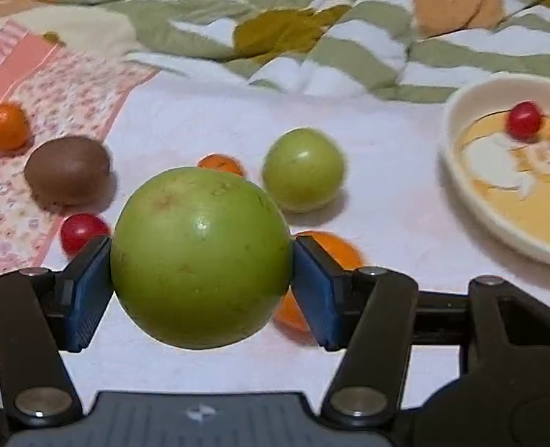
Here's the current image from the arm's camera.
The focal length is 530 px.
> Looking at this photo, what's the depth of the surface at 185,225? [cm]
roughly 12.1 centimetres
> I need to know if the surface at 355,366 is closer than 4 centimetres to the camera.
no
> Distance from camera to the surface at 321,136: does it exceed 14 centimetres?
yes
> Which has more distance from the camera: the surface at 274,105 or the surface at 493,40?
the surface at 493,40
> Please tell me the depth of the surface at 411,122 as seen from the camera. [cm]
roughly 43.2 centimetres
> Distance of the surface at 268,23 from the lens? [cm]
roughly 82.1 centimetres
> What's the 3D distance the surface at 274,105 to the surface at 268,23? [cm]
roughly 43.8 centimetres
